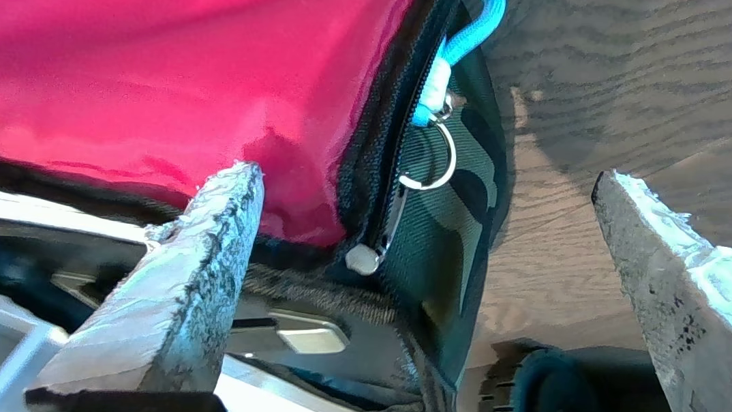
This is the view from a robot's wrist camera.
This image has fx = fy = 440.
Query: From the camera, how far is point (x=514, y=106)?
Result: Approximately 272 millimetres.
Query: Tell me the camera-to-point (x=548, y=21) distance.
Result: Around 228 millimetres.
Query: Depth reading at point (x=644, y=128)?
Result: I'd estimate 246 millimetres.
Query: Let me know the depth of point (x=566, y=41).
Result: Maybe 231 millimetres.
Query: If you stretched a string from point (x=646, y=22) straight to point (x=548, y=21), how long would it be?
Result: It comes to 46 millimetres.
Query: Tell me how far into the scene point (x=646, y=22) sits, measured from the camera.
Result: About 207 millimetres from the camera.
